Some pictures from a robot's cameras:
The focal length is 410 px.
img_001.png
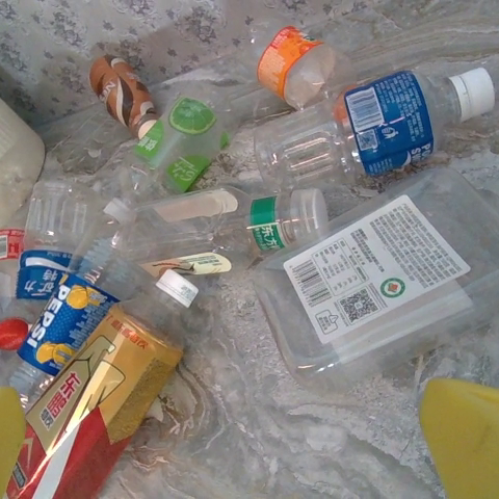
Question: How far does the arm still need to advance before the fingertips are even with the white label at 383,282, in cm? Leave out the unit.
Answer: 12.4

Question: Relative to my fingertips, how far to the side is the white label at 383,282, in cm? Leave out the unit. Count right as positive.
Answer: +9.0

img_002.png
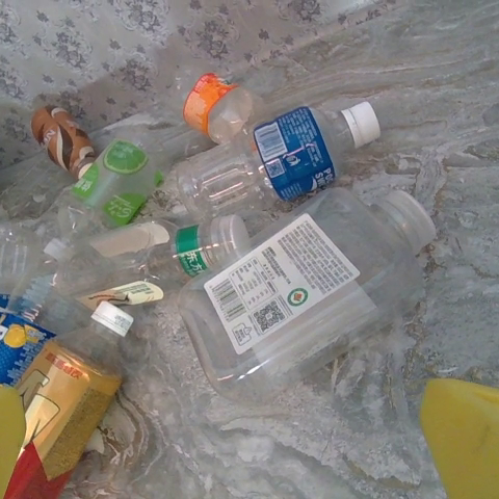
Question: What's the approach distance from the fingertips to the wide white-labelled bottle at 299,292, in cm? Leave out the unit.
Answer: 13.7

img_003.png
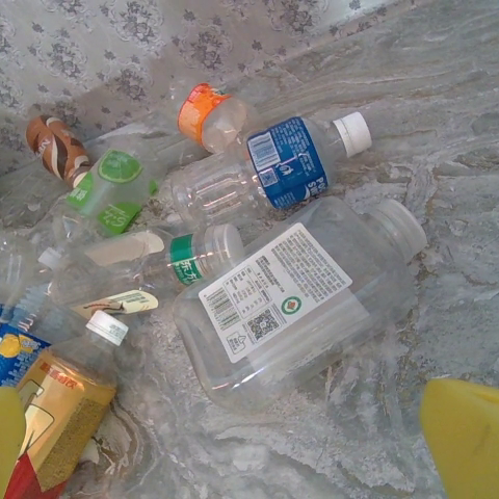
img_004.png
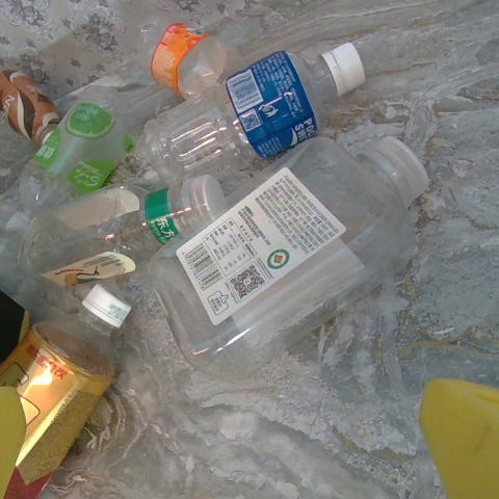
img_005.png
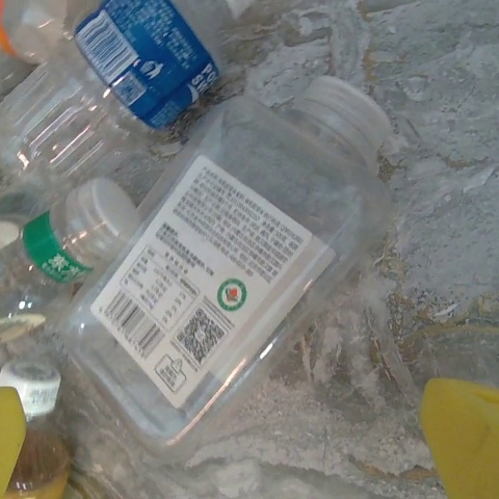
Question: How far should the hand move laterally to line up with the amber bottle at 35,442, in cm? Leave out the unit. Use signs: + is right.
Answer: -9.8

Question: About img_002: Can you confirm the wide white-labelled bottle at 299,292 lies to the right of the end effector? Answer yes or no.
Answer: yes

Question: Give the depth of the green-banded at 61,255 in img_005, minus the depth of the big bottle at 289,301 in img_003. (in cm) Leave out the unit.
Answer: -4.2

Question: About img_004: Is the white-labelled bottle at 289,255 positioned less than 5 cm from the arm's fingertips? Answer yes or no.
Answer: no

